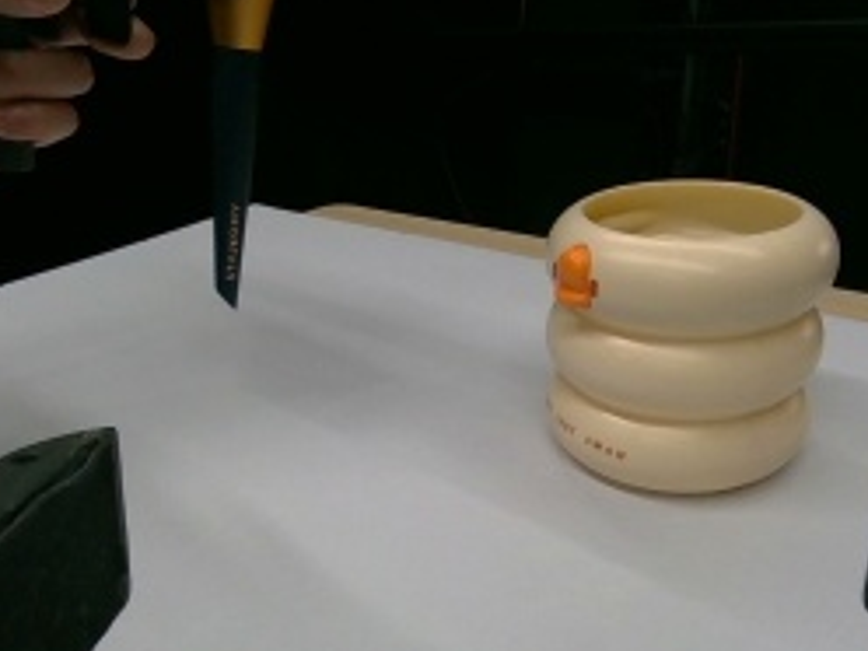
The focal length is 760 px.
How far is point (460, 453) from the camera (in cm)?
33.0
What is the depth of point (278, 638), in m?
0.248
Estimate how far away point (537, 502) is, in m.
0.295
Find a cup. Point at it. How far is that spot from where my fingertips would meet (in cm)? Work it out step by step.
Where the fingertips would meet: pixel (478, 453), depth ≈ 11.2 cm
Cup: pixel (691, 260), depth ≈ 24.4 cm
Ahead = object depth - fingertip depth = 24.4 - 11.2 = 13.2 cm
Right of the fingertips ≈ 7.9 cm
Down from the fingertips ≈ -5.2 cm
Distance = sqrt(ahead^2 + right^2 + down^2) = sqrt(13.2^2 + 7.9^2 + (-5.2)^2) = 16.2 cm
